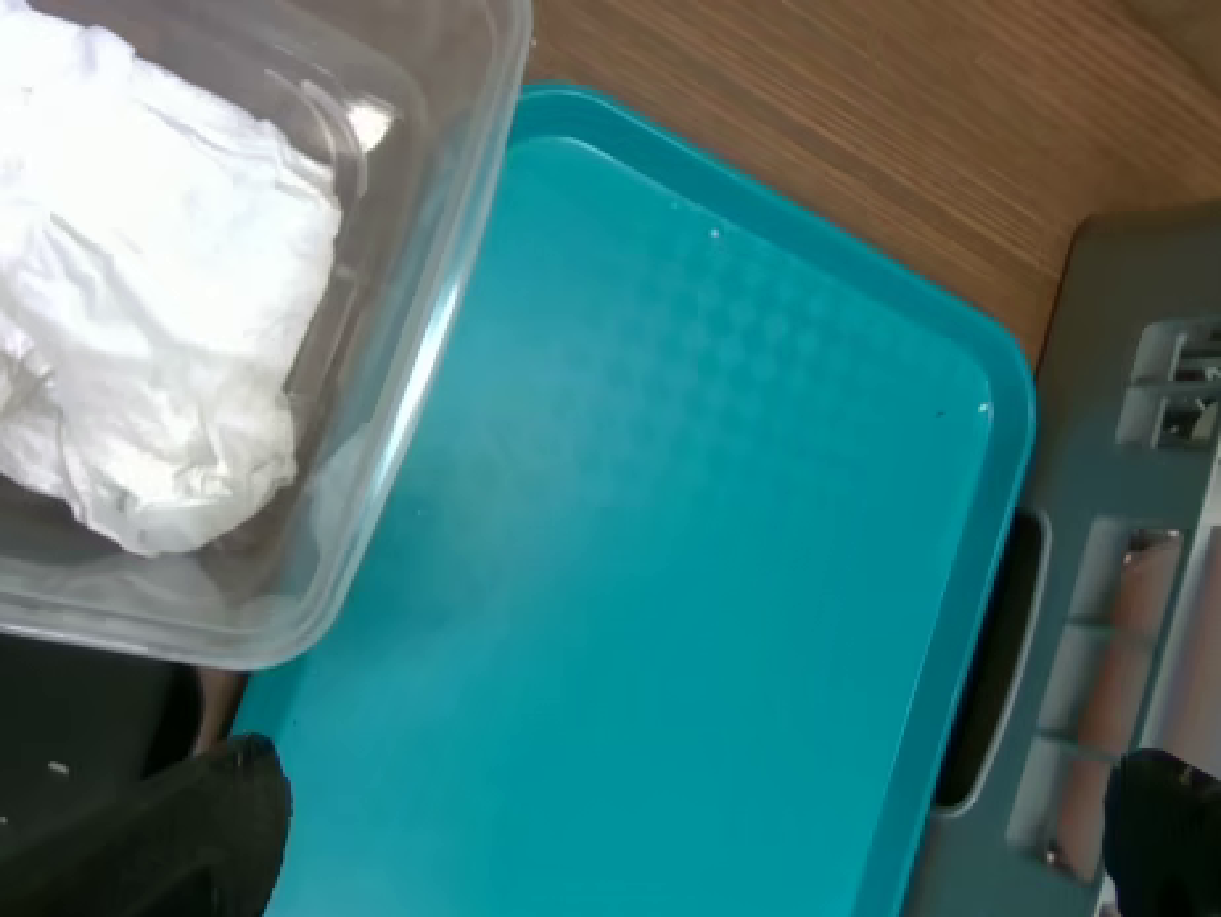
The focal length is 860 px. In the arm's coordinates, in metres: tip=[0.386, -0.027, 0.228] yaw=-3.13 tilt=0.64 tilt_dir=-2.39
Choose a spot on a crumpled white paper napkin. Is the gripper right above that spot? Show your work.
Crumpled white paper napkin: at (104, 292)
Where the gripper would land: (379, 546)
Offset right in the image ≈ -0.076 m
Offset up in the image ≈ 0.077 m
Image right, in the arm's axes = (cos(yaw), sin(yaw)) = (cos(-3.13), sin(-3.13)) = (-1.000, -0.012)
Image up, in the arm's axes = (-sin(yaw), cos(yaw)) = (0.012, -1.000)
Move = offset right * image right + offset up * image up = -0.076 * (-1.000, -0.012) + 0.077 * (0.012, -1.000) = (0.077, -0.076) m
Target = tip + move = (0.386, -0.027) + (0.077, -0.076) = (0.463, -0.103) m
Distance to move = sqrt(0.077^2 + (-0.076)^2) = 0.108 m
Lined up (within 0.02 m)? 0.108 >= 0.02, so no
